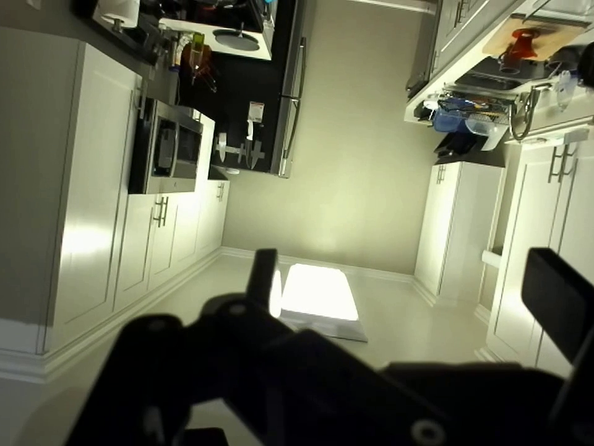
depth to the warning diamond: warning diamond not visible
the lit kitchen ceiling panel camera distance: 2.97 meters
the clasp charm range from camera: no clasp charm visible
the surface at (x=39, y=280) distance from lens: 1.50 meters
